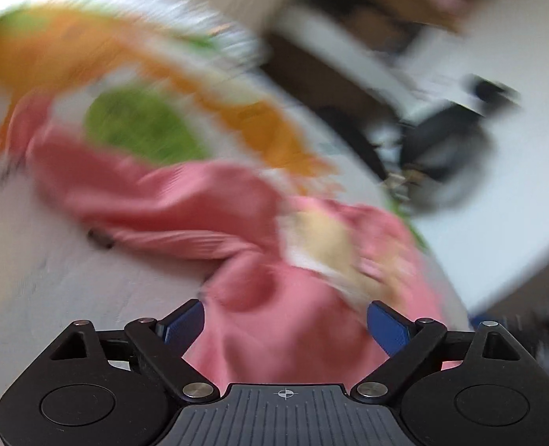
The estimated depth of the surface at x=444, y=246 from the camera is 100.2 centimetres.
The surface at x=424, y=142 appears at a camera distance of 98.2 centimetres.
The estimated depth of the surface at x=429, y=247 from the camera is 107.1 centimetres.
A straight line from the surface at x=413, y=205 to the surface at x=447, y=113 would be 44.1 centimetres long.
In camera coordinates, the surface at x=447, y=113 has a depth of 98.6 centimetres.
